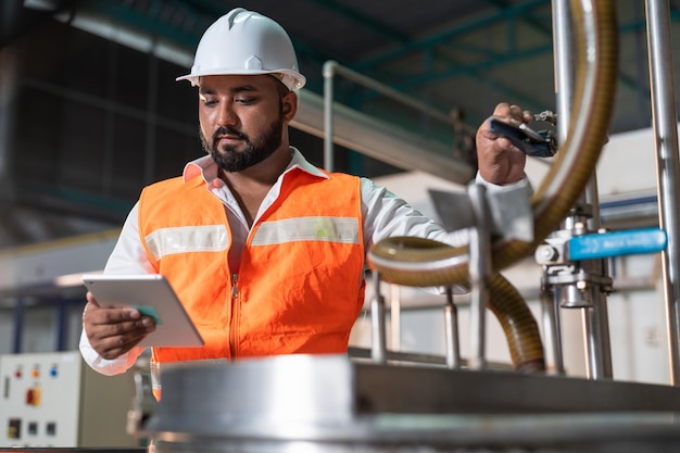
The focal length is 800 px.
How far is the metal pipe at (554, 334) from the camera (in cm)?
85.8
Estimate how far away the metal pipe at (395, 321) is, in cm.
412.1
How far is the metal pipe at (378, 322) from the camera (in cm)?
78.7
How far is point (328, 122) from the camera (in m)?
2.482
